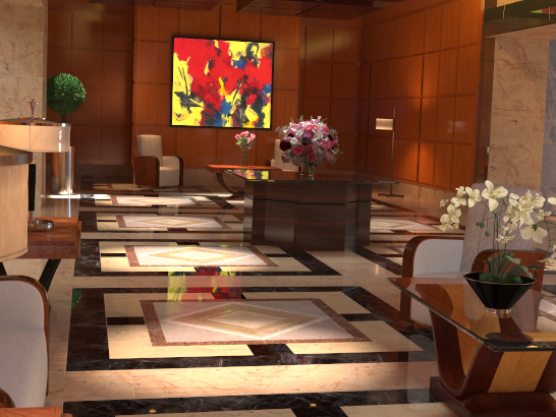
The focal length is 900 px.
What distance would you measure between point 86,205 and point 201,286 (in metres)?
6.30

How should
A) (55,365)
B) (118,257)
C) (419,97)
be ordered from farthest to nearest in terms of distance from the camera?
1. (419,97)
2. (118,257)
3. (55,365)

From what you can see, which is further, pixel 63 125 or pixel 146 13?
pixel 146 13

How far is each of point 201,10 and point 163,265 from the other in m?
10.2

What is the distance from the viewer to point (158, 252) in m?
8.88

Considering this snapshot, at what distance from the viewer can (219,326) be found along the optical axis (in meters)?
5.83

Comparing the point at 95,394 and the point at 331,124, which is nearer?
the point at 95,394

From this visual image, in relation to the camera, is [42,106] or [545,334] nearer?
[545,334]

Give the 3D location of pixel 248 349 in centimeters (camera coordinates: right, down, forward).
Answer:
(-17, 82, 528)

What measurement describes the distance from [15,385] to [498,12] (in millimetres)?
11564

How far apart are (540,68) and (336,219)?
20.1 ft

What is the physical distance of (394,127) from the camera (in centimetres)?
1650

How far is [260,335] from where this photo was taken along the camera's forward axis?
5.64 m

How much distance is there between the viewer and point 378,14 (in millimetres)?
19250

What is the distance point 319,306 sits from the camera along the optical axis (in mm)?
6556

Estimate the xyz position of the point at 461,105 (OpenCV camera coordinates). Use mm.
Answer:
(3033, -1705, 14768)

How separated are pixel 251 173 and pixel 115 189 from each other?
668 centimetres

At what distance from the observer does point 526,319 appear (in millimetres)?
4009

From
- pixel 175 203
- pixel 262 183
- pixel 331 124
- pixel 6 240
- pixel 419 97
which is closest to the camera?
pixel 6 240

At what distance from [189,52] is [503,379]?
552 inches

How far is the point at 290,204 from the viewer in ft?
30.9

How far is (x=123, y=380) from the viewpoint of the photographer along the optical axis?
4588 millimetres

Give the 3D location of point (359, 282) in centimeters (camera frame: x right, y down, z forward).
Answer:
(69, 62, 762)
